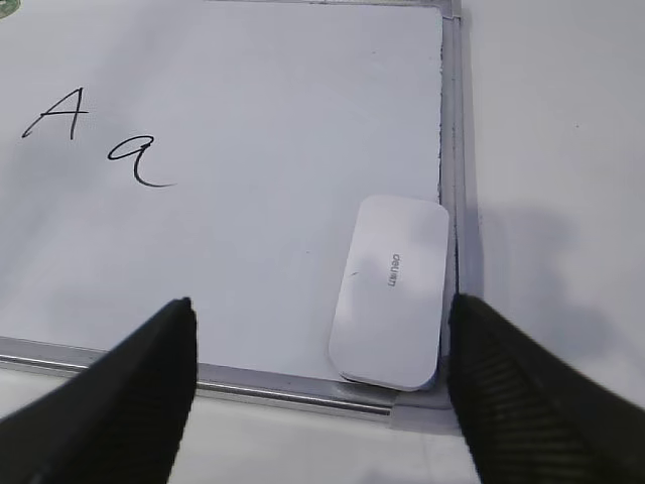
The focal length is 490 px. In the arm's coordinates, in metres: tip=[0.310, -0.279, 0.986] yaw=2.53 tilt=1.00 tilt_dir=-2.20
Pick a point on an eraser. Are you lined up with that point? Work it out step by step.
Eraser: pixel (393, 290)
Going straight down, the gripper lands at: (305, 453)
Gap right in the image ≈ 0.054 m
Gap up in the image ≈ 0.085 m
Image right, in the arm's axes = (cos(yaw), sin(yaw)) = (cos(2.53), sin(2.53)) = (-0.819, 0.574)
Image up, in the arm's axes = (-sin(yaw), cos(yaw)) = (-0.574, -0.819)
Move = gap right × image right + gap up × image up = 0.054 × (-0.819, 0.574) + 0.085 × (-0.574, -0.819) = (-0.093, -0.039) m
Target = tip + move = (0.310, -0.279) + (-0.093, -0.039) = (0.217, -0.318) m
Distance to move = √((-0.093)² + (-0.039)²) = 0.101 m
Lined up (within 0.02 m)? 0.101 ≥ 0.02, so no
